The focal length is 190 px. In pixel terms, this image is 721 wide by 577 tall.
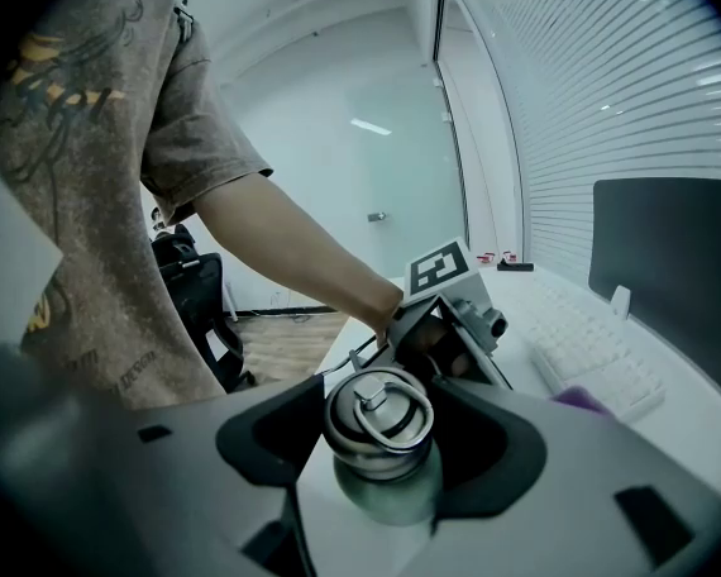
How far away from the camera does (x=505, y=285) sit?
428 mm

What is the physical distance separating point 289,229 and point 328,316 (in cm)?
230.4

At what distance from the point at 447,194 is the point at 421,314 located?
5.496 ft

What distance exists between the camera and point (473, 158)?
1.402 metres

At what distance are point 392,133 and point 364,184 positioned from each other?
1.733 feet

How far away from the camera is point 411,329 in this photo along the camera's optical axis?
0.444ft

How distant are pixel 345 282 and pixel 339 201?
6.139 feet

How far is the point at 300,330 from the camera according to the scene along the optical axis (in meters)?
2.228

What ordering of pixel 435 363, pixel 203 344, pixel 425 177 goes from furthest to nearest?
pixel 425 177, pixel 203 344, pixel 435 363

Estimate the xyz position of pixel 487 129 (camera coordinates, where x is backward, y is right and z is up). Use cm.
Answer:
(-120.7, 112.4, 145.1)

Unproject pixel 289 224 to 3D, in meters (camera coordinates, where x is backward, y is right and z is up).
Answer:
(-0.187, -0.074, 0.065)

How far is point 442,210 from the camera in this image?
1502mm

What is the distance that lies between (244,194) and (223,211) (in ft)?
0.100

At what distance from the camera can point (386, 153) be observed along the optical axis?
1.492m

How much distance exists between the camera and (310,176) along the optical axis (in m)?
1.830

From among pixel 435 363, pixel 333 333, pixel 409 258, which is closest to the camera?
pixel 435 363

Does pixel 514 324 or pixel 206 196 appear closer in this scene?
pixel 206 196

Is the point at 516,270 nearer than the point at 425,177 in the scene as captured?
Yes

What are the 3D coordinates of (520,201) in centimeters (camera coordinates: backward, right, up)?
(-53.9, 59.3, 32.6)

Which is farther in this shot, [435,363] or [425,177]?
[425,177]

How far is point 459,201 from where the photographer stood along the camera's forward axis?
140.3cm

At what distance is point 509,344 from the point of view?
0.245 m

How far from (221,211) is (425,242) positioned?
1.713m
